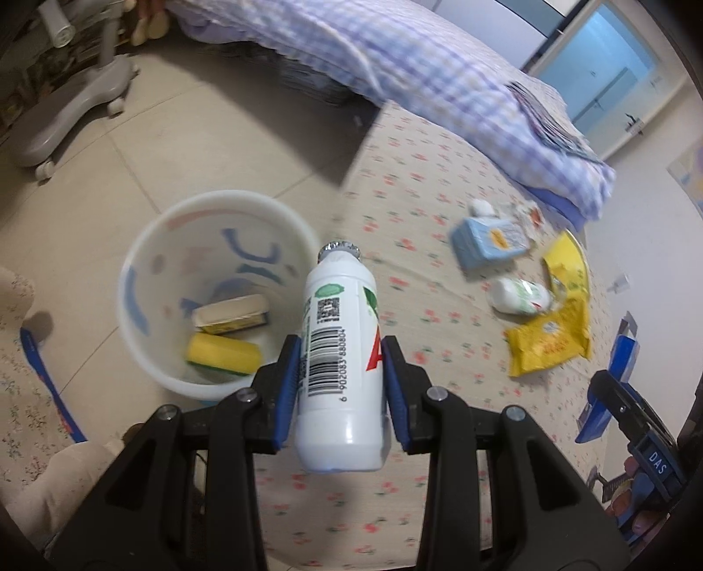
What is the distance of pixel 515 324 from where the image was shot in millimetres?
274

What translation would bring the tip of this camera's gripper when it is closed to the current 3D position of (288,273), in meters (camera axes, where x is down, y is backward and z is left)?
(-0.038, -0.181, 0.060)

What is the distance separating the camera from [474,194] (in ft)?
1.110

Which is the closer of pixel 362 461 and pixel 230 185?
pixel 362 461

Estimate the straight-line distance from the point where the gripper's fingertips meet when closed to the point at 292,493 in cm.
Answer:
13.1

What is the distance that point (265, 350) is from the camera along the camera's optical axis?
1.107 feet

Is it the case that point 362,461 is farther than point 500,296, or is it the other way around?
point 500,296

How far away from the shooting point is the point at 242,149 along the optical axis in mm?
631

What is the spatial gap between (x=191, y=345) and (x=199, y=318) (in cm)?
3.7

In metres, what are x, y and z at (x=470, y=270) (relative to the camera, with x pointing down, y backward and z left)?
(-0.007, -0.277, -0.144)

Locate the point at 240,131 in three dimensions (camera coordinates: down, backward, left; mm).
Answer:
(-411, -652, 285)

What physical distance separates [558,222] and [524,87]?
29.8cm

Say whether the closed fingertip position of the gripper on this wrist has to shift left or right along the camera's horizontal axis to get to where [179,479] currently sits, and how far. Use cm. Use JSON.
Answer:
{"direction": "left", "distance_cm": 4.2}

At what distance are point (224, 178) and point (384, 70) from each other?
0.443 metres

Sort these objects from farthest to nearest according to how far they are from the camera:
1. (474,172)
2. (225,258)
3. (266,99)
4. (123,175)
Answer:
(266,99) > (123,175) > (474,172) > (225,258)

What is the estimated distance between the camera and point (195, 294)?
319mm

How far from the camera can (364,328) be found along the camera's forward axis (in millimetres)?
108

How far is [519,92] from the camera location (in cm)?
36.8

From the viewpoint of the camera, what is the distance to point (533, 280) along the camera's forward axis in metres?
0.319

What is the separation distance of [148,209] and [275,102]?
54.3cm

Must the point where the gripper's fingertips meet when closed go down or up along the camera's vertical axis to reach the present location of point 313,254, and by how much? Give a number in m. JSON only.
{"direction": "up", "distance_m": 0.053}

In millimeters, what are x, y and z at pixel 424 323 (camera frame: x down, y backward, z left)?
(42, -233, -75)

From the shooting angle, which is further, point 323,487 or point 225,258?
point 225,258

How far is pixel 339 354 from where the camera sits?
9.8 centimetres

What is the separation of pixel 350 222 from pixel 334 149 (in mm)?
573

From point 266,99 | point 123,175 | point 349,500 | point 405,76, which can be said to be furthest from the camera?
point 266,99

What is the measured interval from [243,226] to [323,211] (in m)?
0.388
